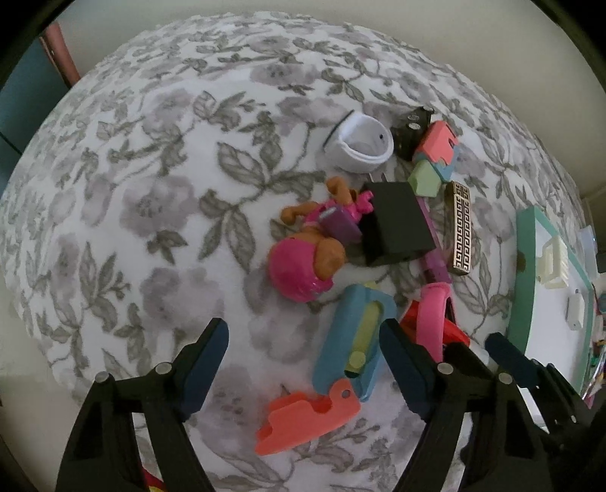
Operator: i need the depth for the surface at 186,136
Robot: The surface at 186,136 sits about 0.174 m away.
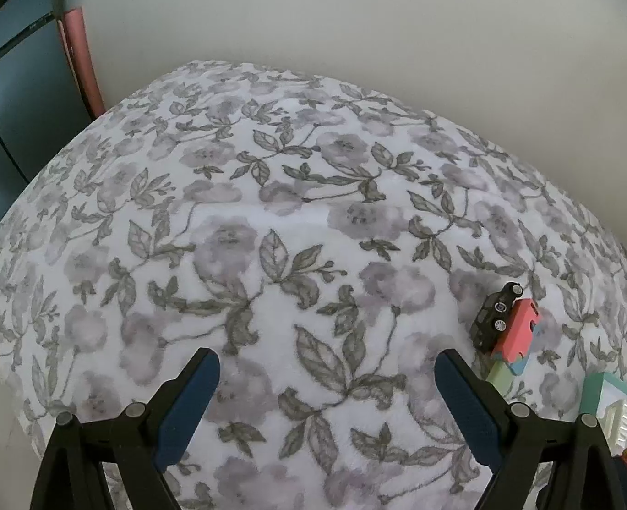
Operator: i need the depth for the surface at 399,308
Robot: The surface at 399,308 sits about 0.224 m away.
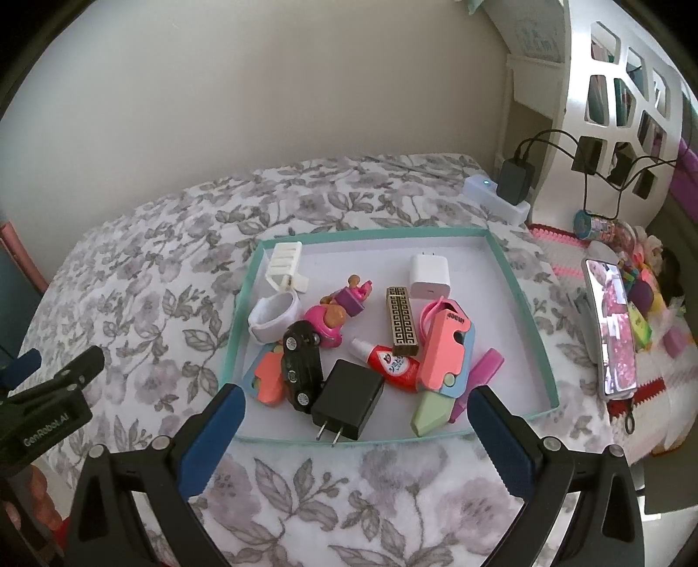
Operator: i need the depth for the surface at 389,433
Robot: The surface at 389,433 sits about 0.205 m away.
